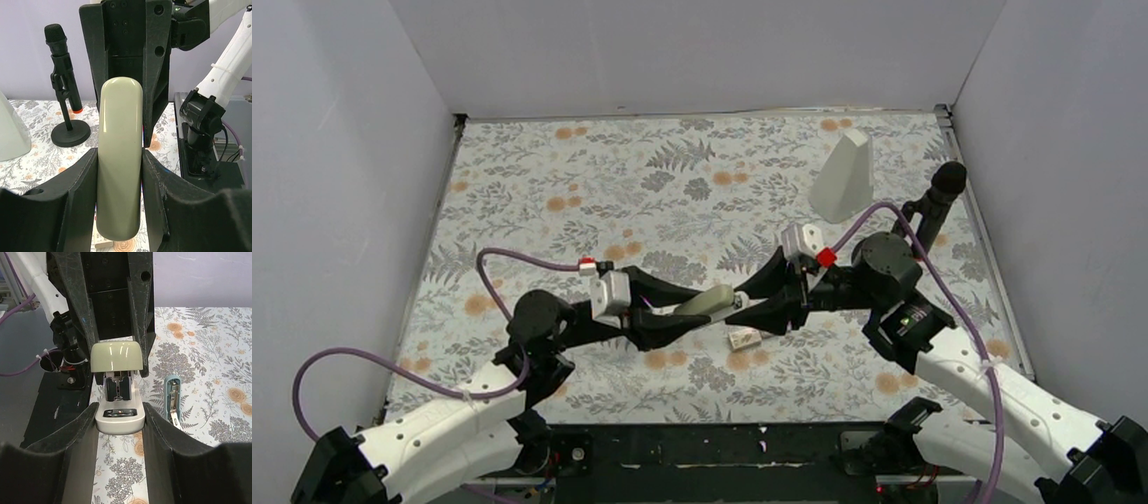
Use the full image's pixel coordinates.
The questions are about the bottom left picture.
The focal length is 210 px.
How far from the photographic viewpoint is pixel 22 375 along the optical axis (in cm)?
52.4

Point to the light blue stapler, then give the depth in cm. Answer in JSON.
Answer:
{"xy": [171, 399], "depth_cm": 37.8}

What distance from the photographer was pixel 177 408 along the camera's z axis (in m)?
0.390

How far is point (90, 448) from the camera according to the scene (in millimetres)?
101

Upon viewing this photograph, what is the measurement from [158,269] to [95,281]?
1.843 feet

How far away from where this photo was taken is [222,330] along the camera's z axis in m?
0.629

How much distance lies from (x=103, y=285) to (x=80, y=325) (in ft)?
0.162

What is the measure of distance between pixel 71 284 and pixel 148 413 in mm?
118

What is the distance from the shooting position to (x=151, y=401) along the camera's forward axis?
1.516 feet

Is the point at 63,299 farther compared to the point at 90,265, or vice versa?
the point at 63,299

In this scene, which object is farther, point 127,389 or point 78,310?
point 78,310

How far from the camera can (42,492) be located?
0.052 meters

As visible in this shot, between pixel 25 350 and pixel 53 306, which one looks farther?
pixel 25 350

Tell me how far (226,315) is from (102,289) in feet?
2.021

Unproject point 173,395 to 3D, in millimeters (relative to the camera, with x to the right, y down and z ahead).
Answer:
(87, 31, 376)

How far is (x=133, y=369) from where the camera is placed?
0.359ft

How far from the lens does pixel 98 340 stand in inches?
6.49

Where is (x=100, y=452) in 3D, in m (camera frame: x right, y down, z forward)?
(-0.048, 0.141, 0.389)
